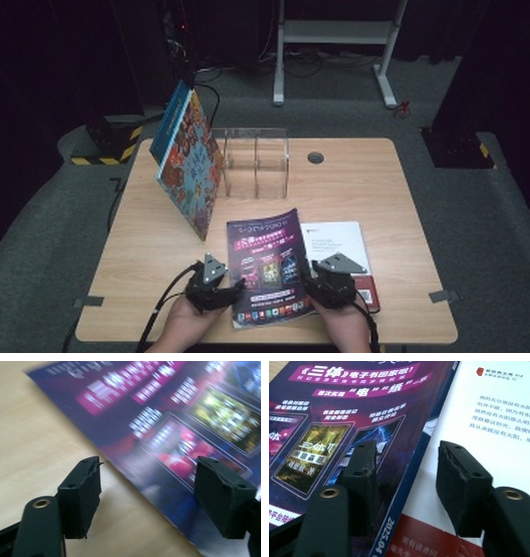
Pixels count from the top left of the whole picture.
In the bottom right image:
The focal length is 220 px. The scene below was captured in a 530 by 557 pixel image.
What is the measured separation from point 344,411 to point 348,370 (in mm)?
61

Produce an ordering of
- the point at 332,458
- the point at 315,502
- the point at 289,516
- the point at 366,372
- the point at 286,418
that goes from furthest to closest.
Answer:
the point at 366,372 → the point at 286,418 → the point at 332,458 → the point at 289,516 → the point at 315,502

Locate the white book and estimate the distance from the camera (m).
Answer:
(528,421), 0.128 m

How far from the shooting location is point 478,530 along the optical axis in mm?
76

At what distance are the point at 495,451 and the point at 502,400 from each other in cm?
4.0

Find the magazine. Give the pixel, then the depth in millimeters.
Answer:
(327,421), 178 millimeters

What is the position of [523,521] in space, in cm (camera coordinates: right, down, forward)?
(3.2, 1.6, 5.8)

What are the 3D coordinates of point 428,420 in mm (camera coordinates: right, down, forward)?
(16, -22, 126)

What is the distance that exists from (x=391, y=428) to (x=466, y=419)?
4.8 cm

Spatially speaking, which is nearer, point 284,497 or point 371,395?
point 284,497

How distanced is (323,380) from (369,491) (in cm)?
17.6

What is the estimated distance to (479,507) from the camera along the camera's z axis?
0.07 m

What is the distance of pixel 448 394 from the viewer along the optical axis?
0.14m

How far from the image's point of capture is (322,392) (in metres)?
0.20

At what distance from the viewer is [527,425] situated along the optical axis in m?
0.13

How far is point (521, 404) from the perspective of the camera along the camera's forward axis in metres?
0.14

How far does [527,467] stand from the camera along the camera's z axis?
0.368ft

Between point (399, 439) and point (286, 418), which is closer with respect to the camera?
point (399, 439)

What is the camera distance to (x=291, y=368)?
0.23 m
